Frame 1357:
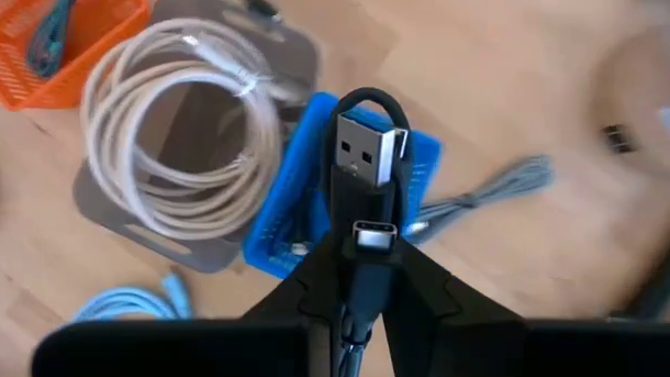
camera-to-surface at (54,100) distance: 335mm
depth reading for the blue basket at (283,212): 307mm
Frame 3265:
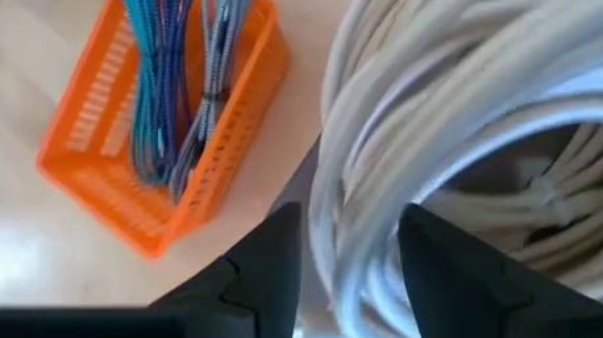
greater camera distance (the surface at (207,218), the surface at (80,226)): the surface at (80,226)
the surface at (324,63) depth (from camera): 264mm
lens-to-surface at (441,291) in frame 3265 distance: 80mm
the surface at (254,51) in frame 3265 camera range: 222mm
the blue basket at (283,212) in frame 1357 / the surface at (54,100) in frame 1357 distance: 251mm
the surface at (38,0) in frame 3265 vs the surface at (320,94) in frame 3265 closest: the surface at (320,94) in frame 3265
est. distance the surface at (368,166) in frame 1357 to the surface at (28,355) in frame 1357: 439mm
